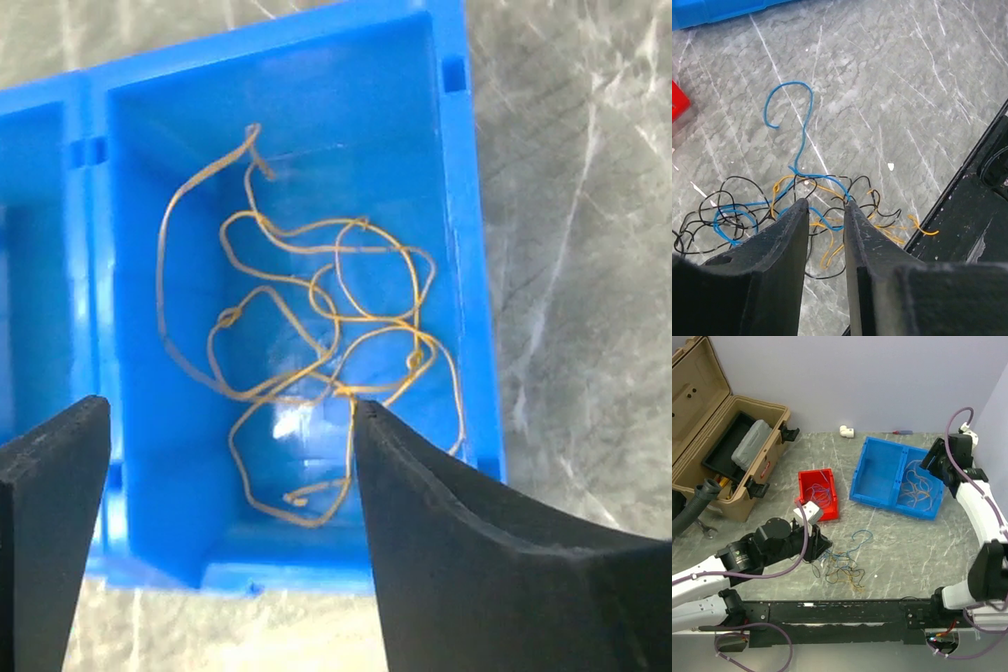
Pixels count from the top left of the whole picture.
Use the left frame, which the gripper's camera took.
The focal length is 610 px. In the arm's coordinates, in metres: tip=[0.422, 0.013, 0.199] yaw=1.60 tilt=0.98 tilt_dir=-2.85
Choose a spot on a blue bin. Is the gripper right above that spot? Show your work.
Blue bin: at (89, 184)
Where the gripper would land: (369, 388)
Gap right in the image ≈ -0.095 m
Gap up in the image ≈ 0.086 m
Image right, in the arm's axes = (cos(yaw), sin(yaw)) = (cos(1.60), sin(1.60)) = (-0.029, 1.000)
Image up, in the arm's axes = (-sin(yaw), cos(yaw)) = (-1.000, -0.029)
Move = gap right × image right + gap up × image up = -0.095 × (-0.029, 1.000) + 0.086 × (-1.000, -0.029) = (-0.083, -0.097) m
Target = tip + move = (0.422, 0.013) + (-0.083, -0.097) = (0.339, -0.084) m
Length of the move = √((-0.083)² + (-0.097)²) = 0.128 m
Lined up (within 0.02 m)? 0.128 ≥ 0.02, so no
